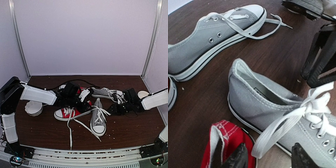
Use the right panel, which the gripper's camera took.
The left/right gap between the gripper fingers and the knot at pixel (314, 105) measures four centimetres to the right.
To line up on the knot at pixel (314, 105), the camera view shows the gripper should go up.
